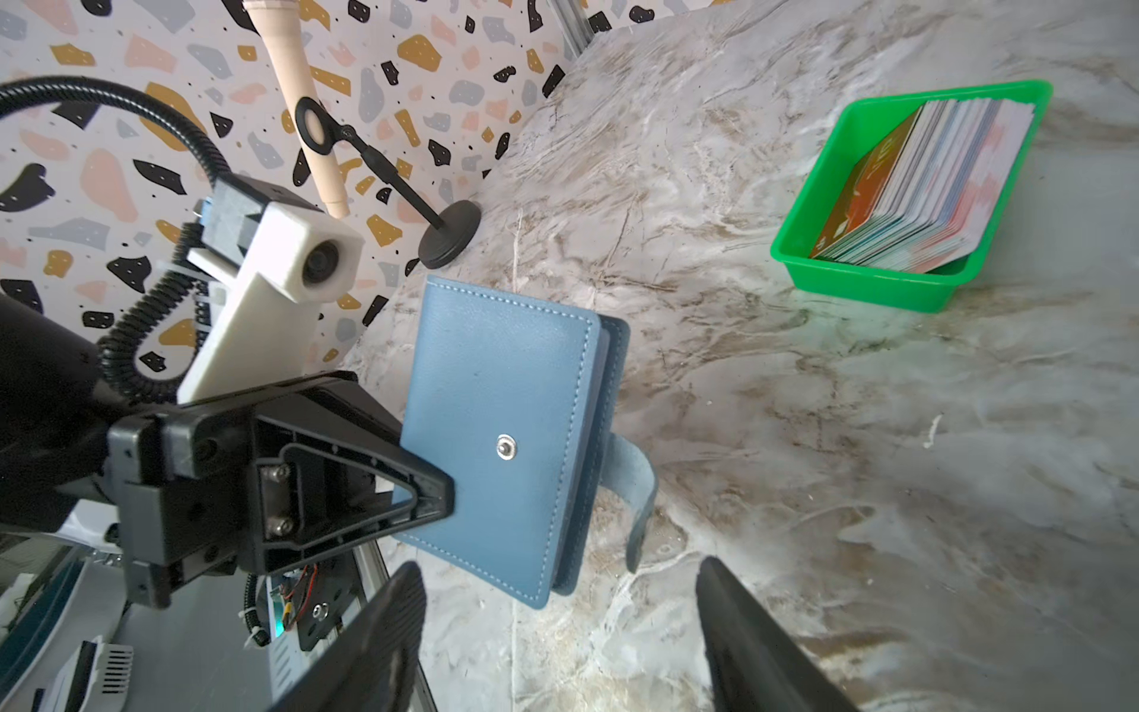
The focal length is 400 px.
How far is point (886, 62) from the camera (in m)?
0.325
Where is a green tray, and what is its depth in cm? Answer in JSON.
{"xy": [868, 120], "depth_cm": 27.1}
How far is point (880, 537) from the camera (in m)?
0.191
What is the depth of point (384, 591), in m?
0.081
